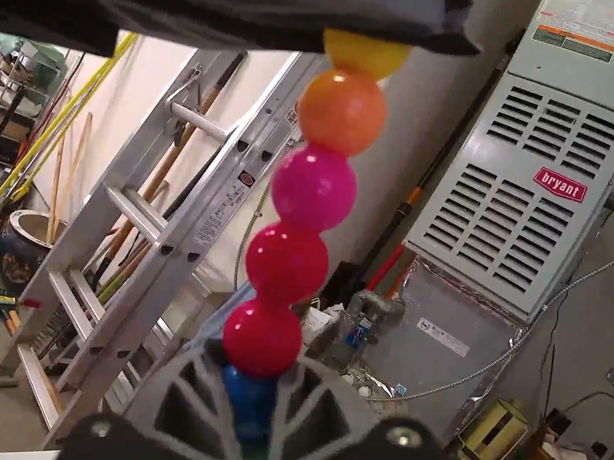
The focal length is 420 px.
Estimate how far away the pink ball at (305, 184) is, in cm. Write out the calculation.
True size ≈ 2.1 cm
Edges: (275, 172), (353, 205)
Size in pixels = √((353 - 275)² + (205 - 172)²) = 85 px
Distance = focal length · true size / size in pixels = 420 · 2.1 / 85 = 10.4 cm
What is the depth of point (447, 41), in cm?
7.9
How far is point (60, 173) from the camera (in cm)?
223.7
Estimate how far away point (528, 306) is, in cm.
86.2
